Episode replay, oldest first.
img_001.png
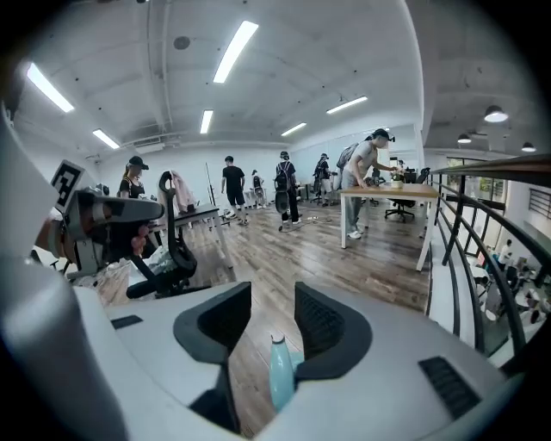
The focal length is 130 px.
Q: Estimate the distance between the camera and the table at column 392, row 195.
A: about 0.94 metres
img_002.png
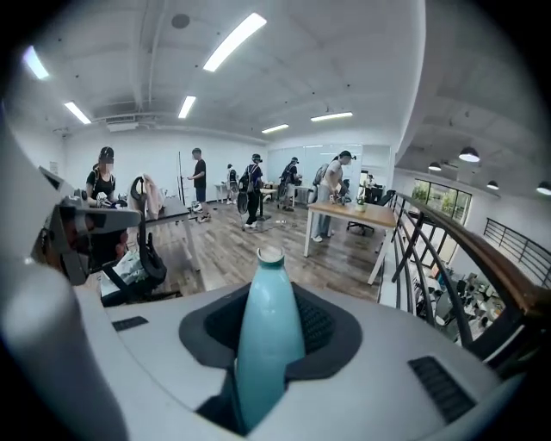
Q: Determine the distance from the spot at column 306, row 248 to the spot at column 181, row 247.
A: about 2.06 metres
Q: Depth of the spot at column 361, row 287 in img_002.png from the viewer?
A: about 1.22 metres
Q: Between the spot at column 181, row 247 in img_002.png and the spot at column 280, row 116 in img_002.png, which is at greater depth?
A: the spot at column 280, row 116 in img_002.png
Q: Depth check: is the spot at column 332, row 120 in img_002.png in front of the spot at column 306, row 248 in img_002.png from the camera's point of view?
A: no
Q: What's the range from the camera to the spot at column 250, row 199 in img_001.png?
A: about 5.57 metres
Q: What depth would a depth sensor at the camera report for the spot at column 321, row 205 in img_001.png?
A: about 4.31 metres
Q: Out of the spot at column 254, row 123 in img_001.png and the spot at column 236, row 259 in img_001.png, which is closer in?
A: the spot at column 236, row 259 in img_001.png
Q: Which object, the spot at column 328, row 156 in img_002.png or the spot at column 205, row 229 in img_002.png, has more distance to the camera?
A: the spot at column 328, row 156 in img_002.png
